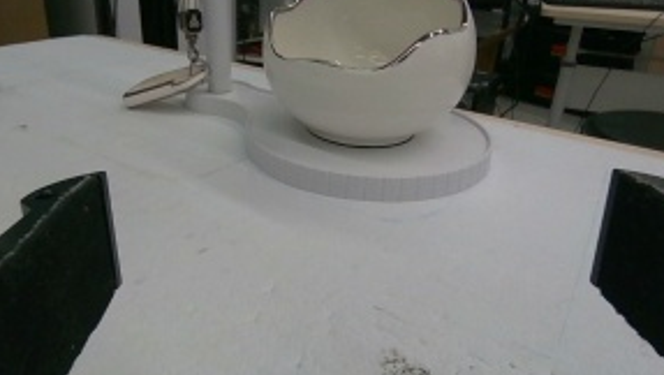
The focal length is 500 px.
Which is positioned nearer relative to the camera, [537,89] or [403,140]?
[403,140]

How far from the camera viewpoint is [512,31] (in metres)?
2.681

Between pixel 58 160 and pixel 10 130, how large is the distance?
3.05 inches

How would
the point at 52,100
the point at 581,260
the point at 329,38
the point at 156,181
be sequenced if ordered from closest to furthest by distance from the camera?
1. the point at 581,260
2. the point at 156,181
3. the point at 329,38
4. the point at 52,100

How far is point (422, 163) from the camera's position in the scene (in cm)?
30.4

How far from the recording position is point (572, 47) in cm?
164.0

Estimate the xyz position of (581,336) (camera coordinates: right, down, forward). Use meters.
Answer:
(0.094, 0.056, 0.197)

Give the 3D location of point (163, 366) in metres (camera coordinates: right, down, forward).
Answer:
(-0.057, 0.061, 0.169)

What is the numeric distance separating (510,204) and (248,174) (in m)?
0.153

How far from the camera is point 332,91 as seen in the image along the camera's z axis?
0.282 metres

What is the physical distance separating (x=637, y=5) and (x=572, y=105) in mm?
490

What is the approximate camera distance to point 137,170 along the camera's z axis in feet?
1.001

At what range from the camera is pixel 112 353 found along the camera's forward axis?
0.172 metres

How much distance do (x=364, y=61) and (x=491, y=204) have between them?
5.67 inches

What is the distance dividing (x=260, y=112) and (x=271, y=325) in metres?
0.212

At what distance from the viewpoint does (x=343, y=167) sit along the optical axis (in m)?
0.292

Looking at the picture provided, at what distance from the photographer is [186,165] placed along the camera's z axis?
314mm

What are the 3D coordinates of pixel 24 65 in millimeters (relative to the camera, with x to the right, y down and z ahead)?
(-336, -133, 523)

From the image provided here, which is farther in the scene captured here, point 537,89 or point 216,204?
point 537,89

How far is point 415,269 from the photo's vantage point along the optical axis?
229 mm

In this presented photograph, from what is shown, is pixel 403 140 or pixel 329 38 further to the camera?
pixel 329 38

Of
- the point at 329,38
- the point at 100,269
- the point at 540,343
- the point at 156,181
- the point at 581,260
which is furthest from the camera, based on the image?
the point at 329,38

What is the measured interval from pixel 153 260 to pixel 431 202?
0.152 meters
